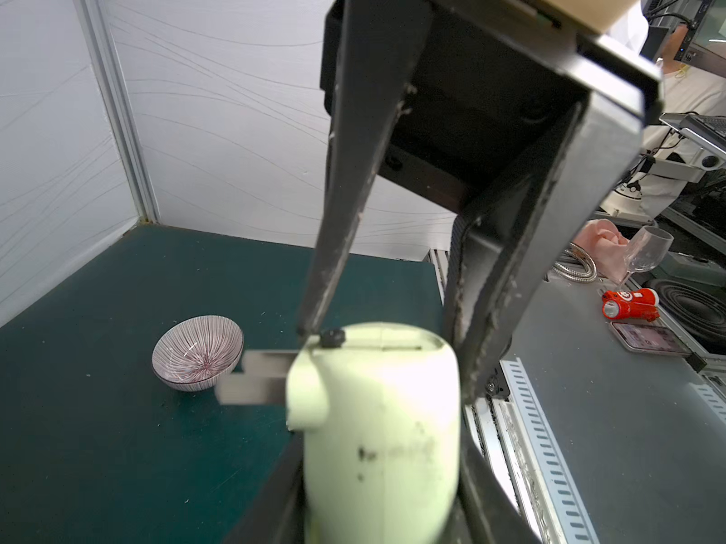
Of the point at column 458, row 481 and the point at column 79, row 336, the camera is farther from the point at column 79, row 336.
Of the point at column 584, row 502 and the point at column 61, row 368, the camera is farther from the point at column 61, row 368.
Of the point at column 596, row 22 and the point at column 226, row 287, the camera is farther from the point at column 226, row 287.
